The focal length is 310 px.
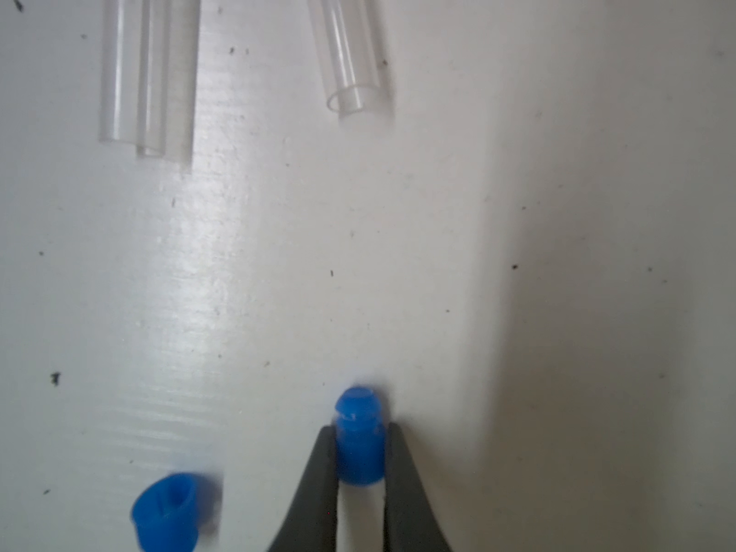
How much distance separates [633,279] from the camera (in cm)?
10.0

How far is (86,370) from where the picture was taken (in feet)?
0.301

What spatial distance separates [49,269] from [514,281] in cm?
14.0

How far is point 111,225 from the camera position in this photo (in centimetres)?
8.7

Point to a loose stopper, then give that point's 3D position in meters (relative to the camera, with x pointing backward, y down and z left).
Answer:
[168,508], at (-0.091, 0.065, 0.060)

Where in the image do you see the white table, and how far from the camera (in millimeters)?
(572, 287), 99 millimeters

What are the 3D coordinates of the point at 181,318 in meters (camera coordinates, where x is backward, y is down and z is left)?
(-0.092, 0.012, 0.057)

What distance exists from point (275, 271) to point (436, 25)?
80 mm

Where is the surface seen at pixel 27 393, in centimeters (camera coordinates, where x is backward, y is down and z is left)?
(-9.1, 3.4, 10.6)

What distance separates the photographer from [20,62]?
0.265ft

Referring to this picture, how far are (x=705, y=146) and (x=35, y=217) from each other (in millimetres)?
200

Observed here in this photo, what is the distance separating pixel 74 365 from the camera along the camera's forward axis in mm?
91

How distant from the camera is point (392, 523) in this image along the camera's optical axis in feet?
0.210

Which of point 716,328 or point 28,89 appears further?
point 716,328

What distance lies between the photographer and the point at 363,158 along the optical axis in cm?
9.0

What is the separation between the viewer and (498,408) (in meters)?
0.102

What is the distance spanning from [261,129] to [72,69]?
5.5cm
